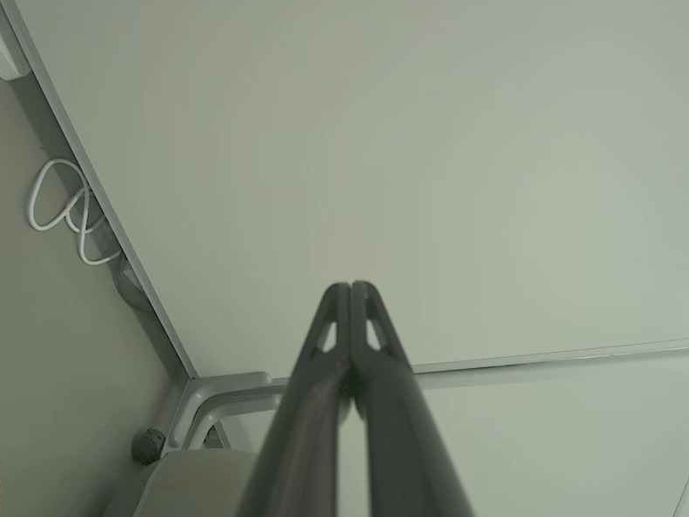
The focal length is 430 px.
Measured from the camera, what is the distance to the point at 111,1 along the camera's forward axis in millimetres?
580

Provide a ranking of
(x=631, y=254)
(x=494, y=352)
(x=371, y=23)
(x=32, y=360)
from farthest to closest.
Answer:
(x=494, y=352), (x=631, y=254), (x=32, y=360), (x=371, y=23)

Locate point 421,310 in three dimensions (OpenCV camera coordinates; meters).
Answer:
(0.153, 0.102, 0.830)

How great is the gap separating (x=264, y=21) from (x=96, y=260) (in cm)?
52.7

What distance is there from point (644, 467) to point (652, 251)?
0.662 meters

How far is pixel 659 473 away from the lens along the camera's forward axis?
1036 millimetres

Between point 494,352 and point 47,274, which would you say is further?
point 494,352

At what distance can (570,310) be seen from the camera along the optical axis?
0.809 meters

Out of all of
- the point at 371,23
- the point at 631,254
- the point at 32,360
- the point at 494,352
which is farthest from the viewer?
the point at 494,352

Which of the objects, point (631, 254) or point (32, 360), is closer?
point (32, 360)

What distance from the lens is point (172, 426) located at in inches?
34.73

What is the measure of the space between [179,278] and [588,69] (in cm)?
76.5

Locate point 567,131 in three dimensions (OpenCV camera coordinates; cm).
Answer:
(34.3, -19.5, 63.6)

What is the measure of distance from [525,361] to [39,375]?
2.897 ft

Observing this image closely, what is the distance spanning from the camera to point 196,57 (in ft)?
2.009

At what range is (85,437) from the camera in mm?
716

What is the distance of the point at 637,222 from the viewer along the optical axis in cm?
70.4

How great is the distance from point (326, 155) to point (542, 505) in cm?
113.1

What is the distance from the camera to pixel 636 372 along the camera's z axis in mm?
863

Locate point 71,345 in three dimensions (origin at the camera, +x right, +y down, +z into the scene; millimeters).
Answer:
(-455, 145, 717)

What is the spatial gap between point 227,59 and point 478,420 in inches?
35.53

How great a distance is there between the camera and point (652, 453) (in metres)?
0.996

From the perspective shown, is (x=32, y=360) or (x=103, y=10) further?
(x=32, y=360)
